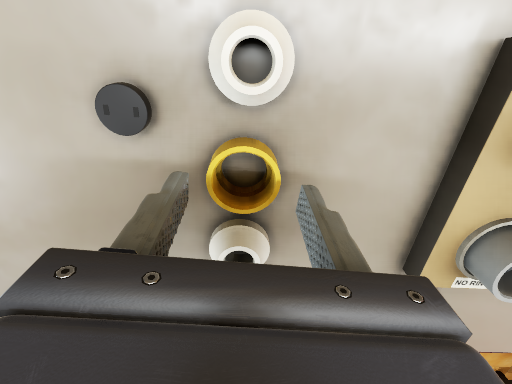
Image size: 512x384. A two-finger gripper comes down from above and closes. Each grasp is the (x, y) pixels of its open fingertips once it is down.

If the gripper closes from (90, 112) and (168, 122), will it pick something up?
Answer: Yes

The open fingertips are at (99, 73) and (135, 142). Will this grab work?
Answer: Yes

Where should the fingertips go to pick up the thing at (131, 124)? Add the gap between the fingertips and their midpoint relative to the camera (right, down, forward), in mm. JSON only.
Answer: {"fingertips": [[103, 64], [151, 143]], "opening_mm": 54, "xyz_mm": [-83, -56, 175]}

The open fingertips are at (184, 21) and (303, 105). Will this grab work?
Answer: Yes

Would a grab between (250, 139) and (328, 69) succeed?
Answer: No

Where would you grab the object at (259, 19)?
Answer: [[204, 95], [305, 23]]

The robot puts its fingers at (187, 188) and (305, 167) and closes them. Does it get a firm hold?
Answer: Yes

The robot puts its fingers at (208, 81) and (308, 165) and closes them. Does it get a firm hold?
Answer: No

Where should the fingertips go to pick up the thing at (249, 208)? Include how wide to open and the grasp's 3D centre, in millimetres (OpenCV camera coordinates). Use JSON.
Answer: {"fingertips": [[194, 168], [293, 171]], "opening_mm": 73, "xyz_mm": [-8, -16, 195]}

